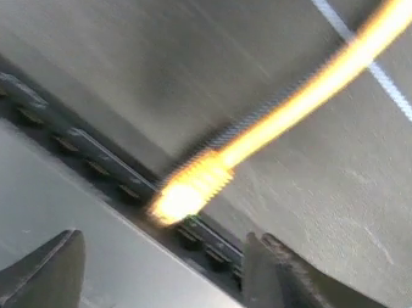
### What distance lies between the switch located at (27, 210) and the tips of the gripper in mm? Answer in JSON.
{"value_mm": 61}

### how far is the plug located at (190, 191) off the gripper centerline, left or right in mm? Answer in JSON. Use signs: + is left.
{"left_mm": -9}

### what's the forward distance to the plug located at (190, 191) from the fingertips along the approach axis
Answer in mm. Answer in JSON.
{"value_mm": 24}

